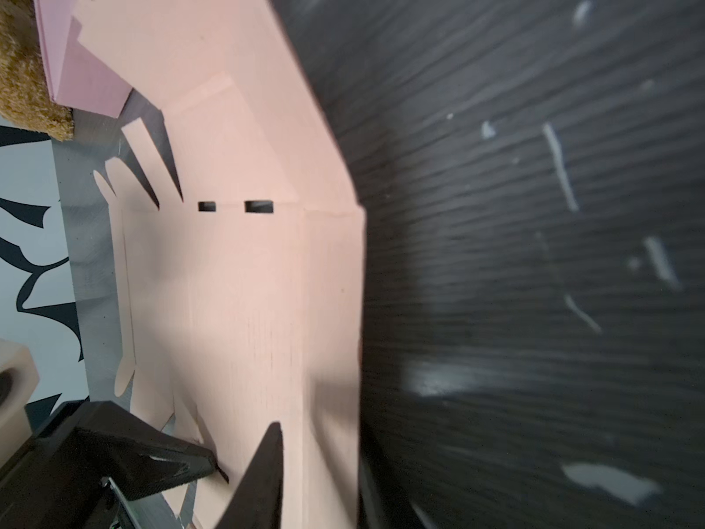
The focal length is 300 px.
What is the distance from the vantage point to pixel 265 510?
0.198 feet

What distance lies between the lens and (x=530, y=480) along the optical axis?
0.070 metres

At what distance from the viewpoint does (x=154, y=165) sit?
16.6cm

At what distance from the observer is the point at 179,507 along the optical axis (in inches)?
8.46

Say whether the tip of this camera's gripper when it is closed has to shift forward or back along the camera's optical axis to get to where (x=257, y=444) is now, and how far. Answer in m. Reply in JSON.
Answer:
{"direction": "forward", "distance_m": 0.035}

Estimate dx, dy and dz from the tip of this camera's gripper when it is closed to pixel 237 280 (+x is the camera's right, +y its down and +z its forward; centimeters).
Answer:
(-3.6, -4.5, 2.5)

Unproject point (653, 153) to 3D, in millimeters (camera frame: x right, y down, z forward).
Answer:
(49, -17, 55)

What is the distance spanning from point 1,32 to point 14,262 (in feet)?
1.425

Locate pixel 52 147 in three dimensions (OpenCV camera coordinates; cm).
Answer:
(-55.9, -20.5, 49.2)

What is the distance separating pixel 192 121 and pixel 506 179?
4.70 inches

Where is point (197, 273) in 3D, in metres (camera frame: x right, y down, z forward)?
(-0.079, 0.004, 0.141)

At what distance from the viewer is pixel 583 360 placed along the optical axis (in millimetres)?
63

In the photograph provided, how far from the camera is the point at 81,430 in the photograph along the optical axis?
153 millimetres

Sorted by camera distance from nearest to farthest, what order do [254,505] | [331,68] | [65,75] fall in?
1. [254,505]
2. [331,68]
3. [65,75]

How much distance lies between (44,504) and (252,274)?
16.3 cm

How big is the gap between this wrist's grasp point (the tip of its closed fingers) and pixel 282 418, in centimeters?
2.7

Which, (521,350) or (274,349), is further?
(274,349)

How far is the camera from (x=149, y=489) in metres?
0.174

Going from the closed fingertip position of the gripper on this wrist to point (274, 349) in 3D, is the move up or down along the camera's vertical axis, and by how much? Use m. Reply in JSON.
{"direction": "up", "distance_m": 0.021}

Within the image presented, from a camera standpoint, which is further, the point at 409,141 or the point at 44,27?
the point at 44,27

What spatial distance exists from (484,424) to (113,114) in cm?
31.0

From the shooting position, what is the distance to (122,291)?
0.816ft

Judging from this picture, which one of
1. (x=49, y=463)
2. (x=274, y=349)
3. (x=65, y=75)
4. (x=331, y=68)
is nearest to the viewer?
(x=331, y=68)

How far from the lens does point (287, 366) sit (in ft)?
0.356

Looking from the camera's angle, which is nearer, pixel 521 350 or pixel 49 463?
pixel 521 350

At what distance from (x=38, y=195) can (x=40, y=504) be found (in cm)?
66.1

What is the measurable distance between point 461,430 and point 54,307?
77.8cm
